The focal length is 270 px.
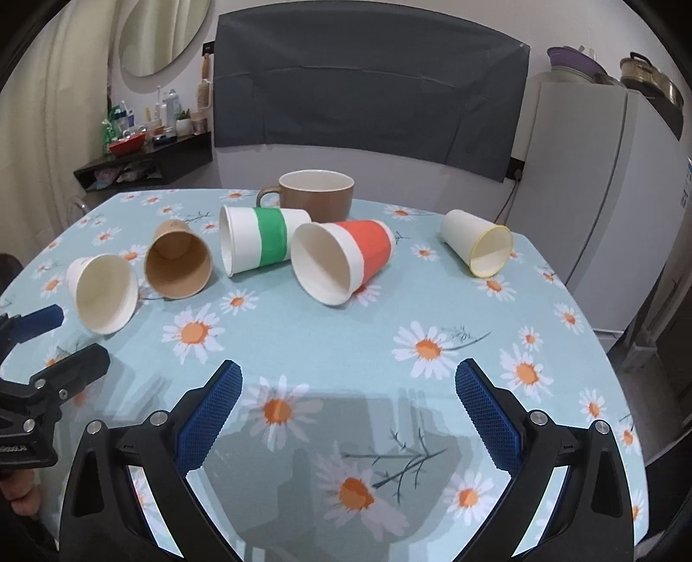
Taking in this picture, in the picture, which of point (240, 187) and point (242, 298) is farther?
point (240, 187)

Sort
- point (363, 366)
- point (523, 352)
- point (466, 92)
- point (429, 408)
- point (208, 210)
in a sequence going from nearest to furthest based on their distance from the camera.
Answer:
1. point (429, 408)
2. point (363, 366)
3. point (523, 352)
4. point (208, 210)
5. point (466, 92)

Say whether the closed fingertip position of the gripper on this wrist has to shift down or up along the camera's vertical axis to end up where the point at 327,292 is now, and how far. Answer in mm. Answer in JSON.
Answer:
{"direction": "up", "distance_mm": 32}

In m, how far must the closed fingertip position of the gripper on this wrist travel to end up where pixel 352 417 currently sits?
0.06

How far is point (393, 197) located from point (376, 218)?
610mm

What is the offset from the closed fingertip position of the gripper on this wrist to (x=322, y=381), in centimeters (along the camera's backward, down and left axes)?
(-5.6, 3.2, 1.7)

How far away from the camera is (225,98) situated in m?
0.76

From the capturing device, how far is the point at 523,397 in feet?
0.59

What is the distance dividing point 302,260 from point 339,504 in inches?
8.26

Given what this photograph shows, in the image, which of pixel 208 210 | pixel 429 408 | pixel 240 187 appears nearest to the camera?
pixel 429 408

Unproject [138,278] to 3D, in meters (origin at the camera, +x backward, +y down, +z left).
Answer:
(-0.244, -0.011, 0.242)

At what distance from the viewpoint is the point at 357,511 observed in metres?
0.11

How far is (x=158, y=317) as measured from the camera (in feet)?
0.68

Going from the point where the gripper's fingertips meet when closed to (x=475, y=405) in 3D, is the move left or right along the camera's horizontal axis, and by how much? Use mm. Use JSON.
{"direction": "right", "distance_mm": 50}

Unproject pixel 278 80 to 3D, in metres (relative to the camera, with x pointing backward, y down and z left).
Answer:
(-0.714, -0.740, 0.237)

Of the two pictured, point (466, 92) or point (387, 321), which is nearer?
point (387, 321)

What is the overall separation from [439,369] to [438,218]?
0.32 m

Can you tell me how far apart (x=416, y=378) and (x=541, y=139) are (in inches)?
39.15

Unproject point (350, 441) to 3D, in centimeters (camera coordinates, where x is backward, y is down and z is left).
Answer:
(-15.1, 9.9, -0.4)

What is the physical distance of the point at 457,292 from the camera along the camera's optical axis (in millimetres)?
284

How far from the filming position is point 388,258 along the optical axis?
0.890 feet

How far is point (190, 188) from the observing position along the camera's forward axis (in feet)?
3.33

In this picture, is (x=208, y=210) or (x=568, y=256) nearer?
(x=208, y=210)

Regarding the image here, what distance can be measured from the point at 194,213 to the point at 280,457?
39.5cm

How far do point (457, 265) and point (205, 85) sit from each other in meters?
1.11

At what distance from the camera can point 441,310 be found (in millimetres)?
259

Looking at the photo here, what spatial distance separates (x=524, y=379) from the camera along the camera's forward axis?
19.4cm
